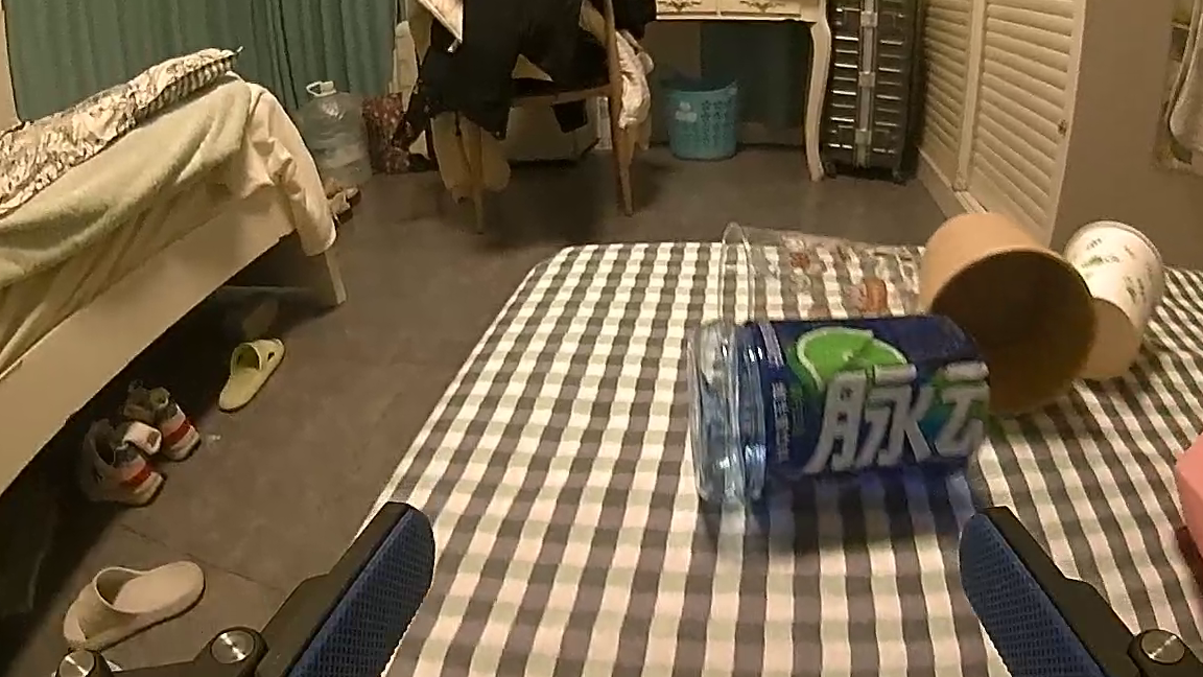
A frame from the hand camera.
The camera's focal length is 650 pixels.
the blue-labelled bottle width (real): 6 centimetres
